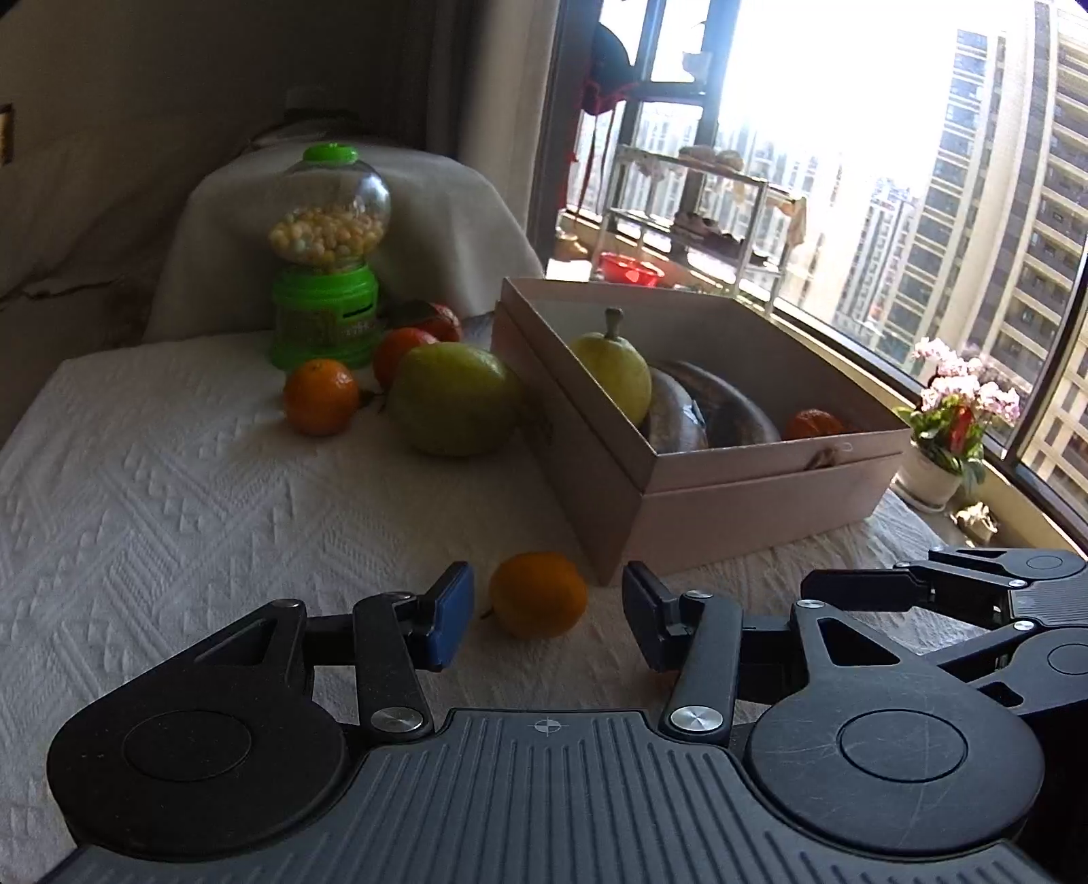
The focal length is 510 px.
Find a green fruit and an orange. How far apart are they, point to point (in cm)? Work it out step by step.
Green fruit: at (454, 400), depth ~ 23.5 cm
Orange: at (538, 594), depth ~ 16.7 cm
Difference across the image ~ 8.2 cm
Depth difference = 23.5 - 16.7 = 6.8 cm
Distance = sqrt(difference across the image**2 + depth difference**2) = sqrt(8.2**2 + 6.8**2) = 10.7 cm
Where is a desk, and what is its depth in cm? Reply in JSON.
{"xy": [170, 475], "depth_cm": 20.6}
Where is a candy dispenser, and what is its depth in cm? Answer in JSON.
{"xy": [324, 268], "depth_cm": 28.8}
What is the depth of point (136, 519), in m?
0.180
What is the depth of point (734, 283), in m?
1.851
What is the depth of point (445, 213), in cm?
33.8
